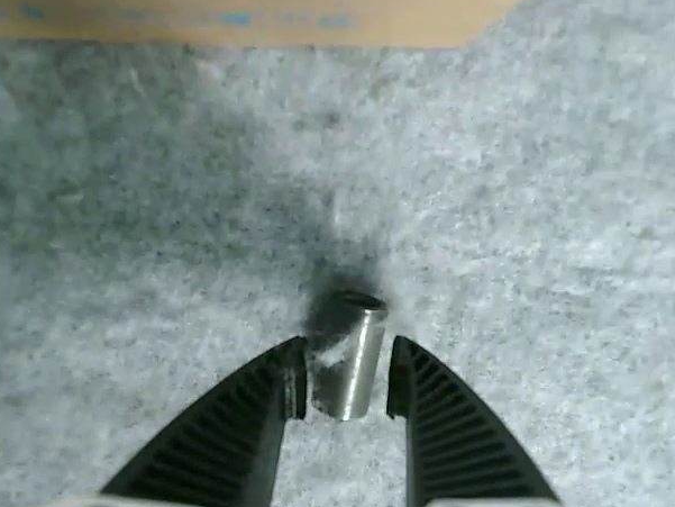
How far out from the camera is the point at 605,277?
157 mm

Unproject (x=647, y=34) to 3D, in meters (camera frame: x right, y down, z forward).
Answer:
(0.090, -0.064, 0.147)

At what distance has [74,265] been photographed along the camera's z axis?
0.15m

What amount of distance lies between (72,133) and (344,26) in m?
0.08

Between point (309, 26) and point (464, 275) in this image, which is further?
point (464, 275)

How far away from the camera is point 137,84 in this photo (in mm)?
143

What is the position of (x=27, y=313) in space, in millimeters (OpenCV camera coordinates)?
(-91, 18, 151)

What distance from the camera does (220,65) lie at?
143 mm

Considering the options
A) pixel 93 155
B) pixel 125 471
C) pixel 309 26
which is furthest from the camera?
pixel 93 155

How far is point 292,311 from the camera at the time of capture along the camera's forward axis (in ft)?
0.51

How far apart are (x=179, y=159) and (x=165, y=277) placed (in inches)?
1.37

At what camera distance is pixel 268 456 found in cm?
9.9

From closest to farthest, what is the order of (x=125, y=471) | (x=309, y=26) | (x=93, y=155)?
(x=125, y=471) < (x=309, y=26) < (x=93, y=155)

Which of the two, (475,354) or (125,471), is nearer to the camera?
(125,471)

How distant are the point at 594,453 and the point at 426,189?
0.341ft

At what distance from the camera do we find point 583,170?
15.1 cm

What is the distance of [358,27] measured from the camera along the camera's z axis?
12.4 cm

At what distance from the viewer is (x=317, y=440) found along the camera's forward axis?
161mm

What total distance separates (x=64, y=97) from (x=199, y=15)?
5.3 centimetres

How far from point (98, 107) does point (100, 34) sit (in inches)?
0.79

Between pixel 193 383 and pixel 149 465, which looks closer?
pixel 149 465

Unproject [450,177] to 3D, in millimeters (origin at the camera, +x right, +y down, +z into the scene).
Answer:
(34, -23, 150)

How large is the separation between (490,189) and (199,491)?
11.3 cm
